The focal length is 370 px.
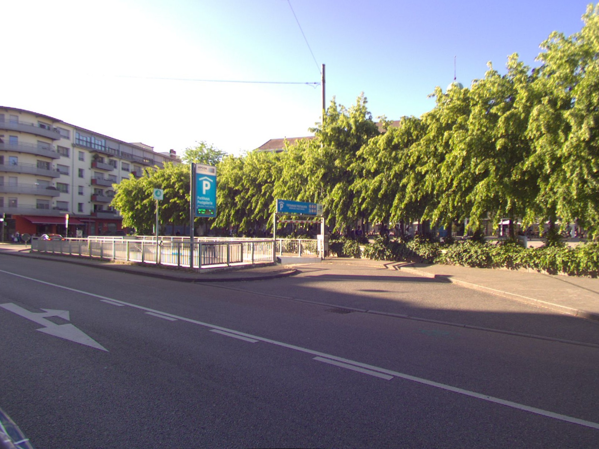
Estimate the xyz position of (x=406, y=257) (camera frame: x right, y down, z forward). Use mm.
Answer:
(4846, 1454, 17104)

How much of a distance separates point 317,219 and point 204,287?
11.6 metres

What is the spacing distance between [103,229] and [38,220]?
44.6 ft

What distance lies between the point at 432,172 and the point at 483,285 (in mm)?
6537

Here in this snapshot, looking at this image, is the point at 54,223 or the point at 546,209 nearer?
the point at 546,209

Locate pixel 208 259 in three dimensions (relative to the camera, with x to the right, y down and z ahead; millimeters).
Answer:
(-3334, 1228, 13585)

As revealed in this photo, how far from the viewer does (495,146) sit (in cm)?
1347

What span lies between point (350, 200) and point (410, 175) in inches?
164

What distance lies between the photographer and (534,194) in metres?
12.8

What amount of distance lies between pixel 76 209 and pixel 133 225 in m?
31.2

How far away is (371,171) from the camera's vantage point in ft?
57.1

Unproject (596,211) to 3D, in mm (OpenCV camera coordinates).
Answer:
(8435, -363, 10890)

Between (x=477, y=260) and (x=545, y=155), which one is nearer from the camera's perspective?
(x=545, y=155)

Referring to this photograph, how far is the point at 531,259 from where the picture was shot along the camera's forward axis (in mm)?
12956

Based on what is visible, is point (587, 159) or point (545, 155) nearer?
point (587, 159)

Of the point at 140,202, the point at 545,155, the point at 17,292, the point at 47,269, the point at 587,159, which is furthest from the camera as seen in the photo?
the point at 140,202

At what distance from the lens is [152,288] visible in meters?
10.5

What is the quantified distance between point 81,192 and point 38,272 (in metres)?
55.0

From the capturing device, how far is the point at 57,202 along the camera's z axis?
56.6 m

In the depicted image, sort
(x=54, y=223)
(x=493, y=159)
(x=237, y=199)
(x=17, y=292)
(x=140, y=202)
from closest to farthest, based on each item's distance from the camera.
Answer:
(x=17, y=292) < (x=493, y=159) < (x=237, y=199) < (x=140, y=202) < (x=54, y=223)

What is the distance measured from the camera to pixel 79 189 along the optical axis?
61300 millimetres

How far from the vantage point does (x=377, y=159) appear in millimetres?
17915

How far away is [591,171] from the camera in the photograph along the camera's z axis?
10822 mm
